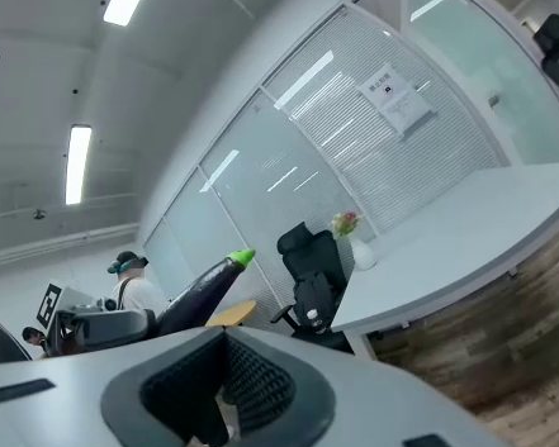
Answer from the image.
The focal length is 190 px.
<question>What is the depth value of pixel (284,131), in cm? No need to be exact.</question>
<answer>165 cm</answer>
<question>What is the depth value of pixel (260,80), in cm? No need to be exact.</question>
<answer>161 cm</answer>
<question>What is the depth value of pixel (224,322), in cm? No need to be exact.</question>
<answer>168 cm</answer>
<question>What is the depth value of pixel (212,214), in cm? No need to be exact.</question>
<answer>215 cm</answer>
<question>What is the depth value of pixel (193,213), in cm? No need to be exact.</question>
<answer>229 cm</answer>
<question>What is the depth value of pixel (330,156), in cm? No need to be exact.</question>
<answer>154 cm</answer>
